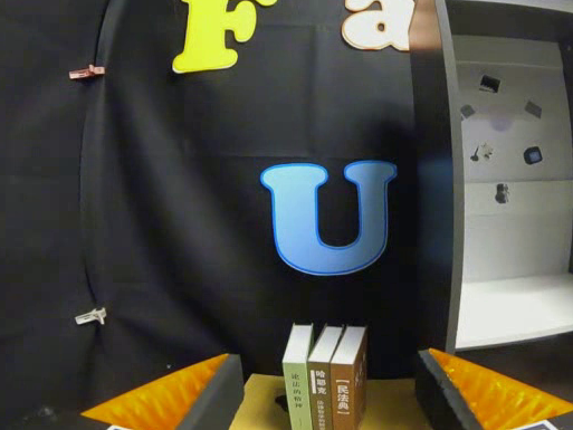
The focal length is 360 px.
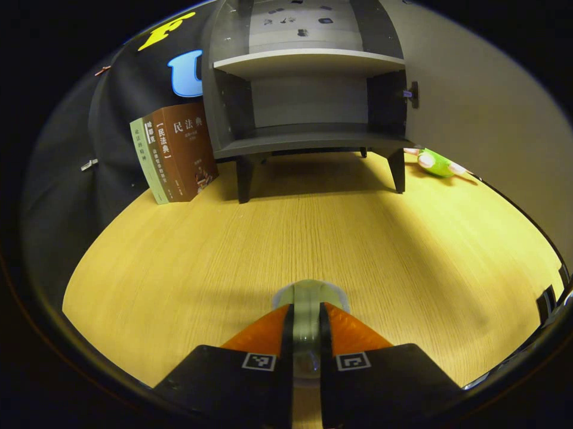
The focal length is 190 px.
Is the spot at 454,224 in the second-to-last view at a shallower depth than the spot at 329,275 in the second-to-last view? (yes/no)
yes
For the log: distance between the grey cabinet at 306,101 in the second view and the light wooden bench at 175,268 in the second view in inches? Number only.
22.1
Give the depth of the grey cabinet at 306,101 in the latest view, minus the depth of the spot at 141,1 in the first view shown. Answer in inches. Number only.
-14.6
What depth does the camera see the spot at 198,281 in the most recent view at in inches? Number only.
9.2
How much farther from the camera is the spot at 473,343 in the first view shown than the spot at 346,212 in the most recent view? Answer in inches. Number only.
4.5
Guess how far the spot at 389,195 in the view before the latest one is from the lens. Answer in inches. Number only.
33.9
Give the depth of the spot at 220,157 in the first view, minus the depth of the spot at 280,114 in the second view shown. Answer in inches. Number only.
15.2
